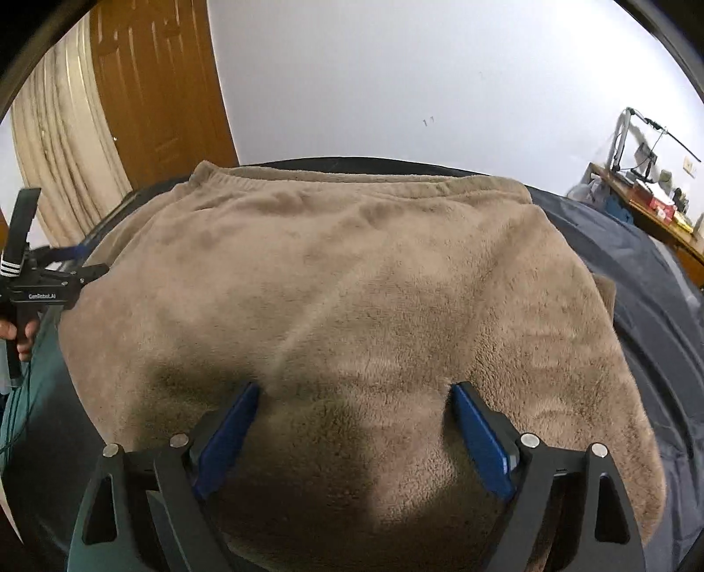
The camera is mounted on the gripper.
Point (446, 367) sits 105 millimeters from the camera.
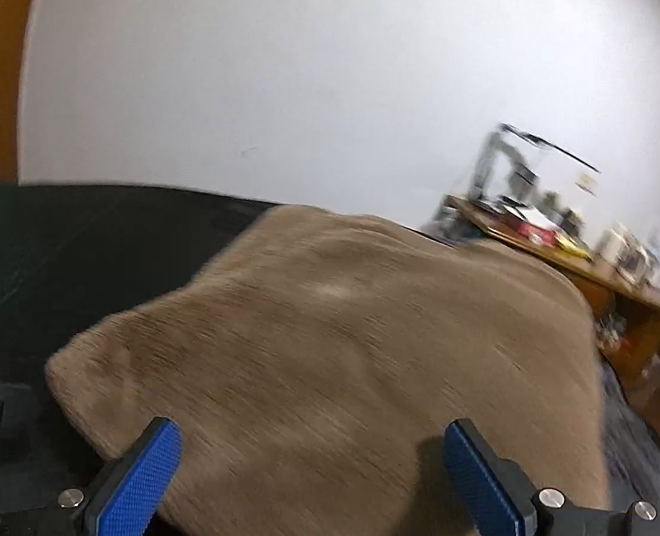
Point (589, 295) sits 1316 millimeters from the camera.
